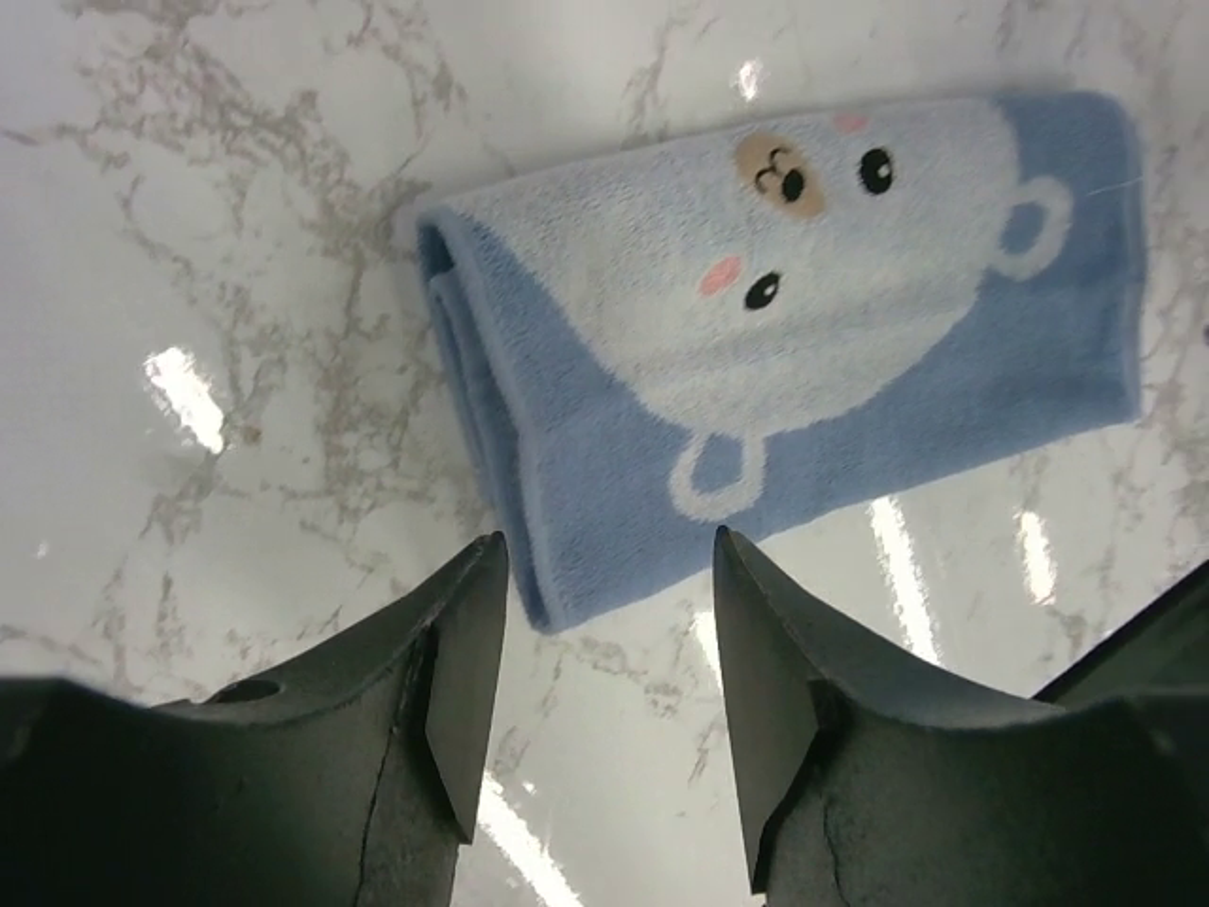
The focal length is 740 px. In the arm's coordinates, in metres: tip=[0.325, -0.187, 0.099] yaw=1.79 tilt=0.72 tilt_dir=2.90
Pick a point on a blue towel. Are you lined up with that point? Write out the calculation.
Blue towel: pixel (766, 325)
Going straight down, the gripper lands at: (527, 472)
Error right in the image ≈ 0.081 m
Error up in the image ≈ 0.037 m
Image right, in the arm's axes = (cos(yaw), sin(yaw)) = (cos(1.79), sin(1.79)) = (-0.217, 0.976)
Image up, in the arm's axes = (-sin(yaw), cos(yaw)) = (-0.976, -0.217)
Move = error right × image right + error up × image up = 0.081 × (-0.217, 0.976) + 0.037 × (-0.976, -0.217) = (-0.054, 0.071) m
Target = tip + move = (0.325, -0.187) + (-0.054, 0.071) = (0.271, -0.116) m
Length of the move = √((-0.054)² + 0.071²) = 0.089 m
Lined up (within 0.02 m)? 0.089 ≥ 0.02, so no
